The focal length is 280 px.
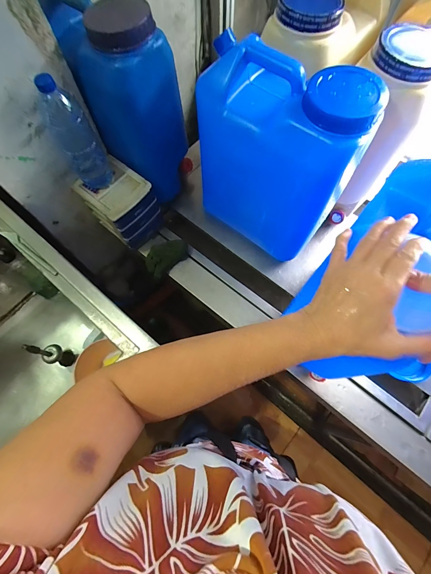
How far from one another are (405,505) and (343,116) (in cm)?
160.6

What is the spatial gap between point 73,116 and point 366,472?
5.553 feet

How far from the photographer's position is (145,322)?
3.562 feet

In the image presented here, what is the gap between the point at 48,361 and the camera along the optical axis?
0.80 meters

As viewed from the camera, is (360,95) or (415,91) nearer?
(360,95)

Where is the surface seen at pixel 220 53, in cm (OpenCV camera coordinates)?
(0.8, -42.0, 50.4)

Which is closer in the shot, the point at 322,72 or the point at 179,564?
the point at 179,564

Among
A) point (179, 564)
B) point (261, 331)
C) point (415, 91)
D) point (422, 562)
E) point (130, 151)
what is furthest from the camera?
point (422, 562)

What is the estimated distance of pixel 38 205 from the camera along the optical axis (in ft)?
2.27

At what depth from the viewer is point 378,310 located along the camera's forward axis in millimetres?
258

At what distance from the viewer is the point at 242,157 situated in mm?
607

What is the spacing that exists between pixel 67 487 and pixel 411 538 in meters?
1.63

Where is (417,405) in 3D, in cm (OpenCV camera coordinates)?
(51.2, 30.2, 71.2)

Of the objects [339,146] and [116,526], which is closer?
[116,526]

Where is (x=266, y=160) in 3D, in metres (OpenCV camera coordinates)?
(0.105, -0.259, 0.572)

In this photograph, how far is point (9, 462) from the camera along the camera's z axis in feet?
0.59

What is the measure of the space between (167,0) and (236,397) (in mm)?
1462

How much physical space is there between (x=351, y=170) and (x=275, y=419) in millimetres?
1116

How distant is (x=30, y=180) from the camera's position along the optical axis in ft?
2.08

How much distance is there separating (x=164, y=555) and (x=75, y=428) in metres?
0.10

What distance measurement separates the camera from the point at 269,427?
1.29 metres

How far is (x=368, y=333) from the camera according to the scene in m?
0.26

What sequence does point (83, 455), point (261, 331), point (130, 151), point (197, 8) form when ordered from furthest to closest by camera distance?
point (197, 8)
point (130, 151)
point (261, 331)
point (83, 455)
